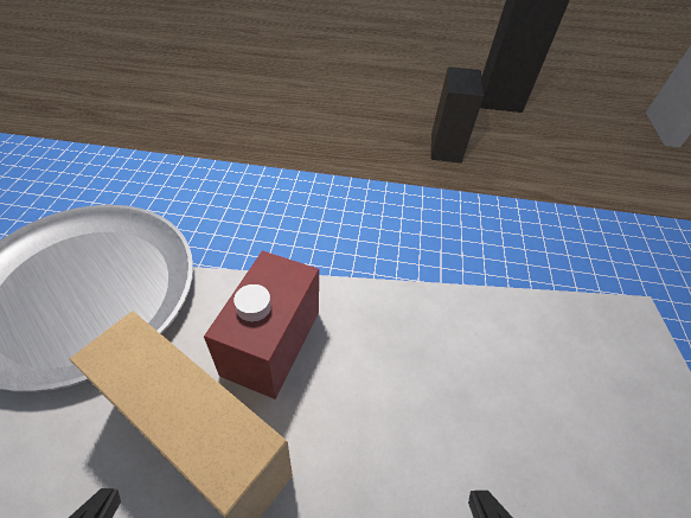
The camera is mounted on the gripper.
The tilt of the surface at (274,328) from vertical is 90°.
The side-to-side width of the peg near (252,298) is 2.3 centimeters.
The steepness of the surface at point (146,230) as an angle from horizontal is 21°.
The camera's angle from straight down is 42°.
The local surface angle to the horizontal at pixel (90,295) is 0°.
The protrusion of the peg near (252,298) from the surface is 1.0 centimeters.
